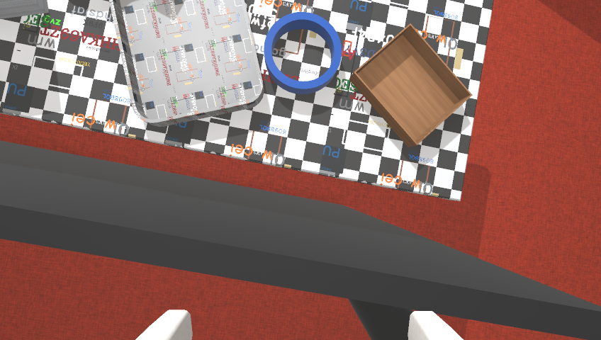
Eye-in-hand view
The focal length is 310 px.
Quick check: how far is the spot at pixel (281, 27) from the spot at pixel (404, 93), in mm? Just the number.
177
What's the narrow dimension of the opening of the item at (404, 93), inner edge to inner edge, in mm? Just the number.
91
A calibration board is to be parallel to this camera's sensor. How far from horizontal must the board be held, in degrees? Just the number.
4
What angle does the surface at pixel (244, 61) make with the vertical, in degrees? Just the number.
90
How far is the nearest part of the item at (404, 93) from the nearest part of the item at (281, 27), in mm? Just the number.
19
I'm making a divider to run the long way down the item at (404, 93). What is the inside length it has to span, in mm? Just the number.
114
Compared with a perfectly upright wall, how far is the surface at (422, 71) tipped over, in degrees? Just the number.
90
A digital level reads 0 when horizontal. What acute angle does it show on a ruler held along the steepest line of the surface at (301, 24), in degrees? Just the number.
90
